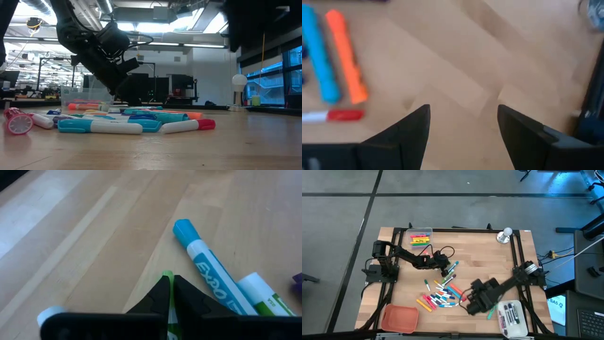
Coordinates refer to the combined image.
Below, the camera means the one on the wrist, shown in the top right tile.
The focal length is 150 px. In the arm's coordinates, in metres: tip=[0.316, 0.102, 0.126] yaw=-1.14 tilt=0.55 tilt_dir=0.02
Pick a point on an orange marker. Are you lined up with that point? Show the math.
Orange marker: pixel (346, 54)
Where the gripper would land: (439, 107)
Error right in the image ≈ -0.124 m
Error up in the image ≈ 0.068 m
Image right, in the arm's axes = (cos(yaw), sin(yaw)) = (cos(-1.14), sin(-1.14)) = (0.418, -0.909)
Image up, in the arm's axes = (-sin(yaw), cos(yaw)) = (0.909, 0.418)
Move = error right * image right + error up * image up = -0.124 * (0.418, -0.909) + 0.068 * (0.909, 0.418) = (0.010, 0.141) m
Target = tip + move = (0.316, 0.102) + (0.010, 0.141) = (0.326, 0.243) m
Distance to move = sqrt(0.010^2 + 0.141^2) = 0.141 m
Lined up (within 0.02 m)? 0.141 >= 0.02, so no
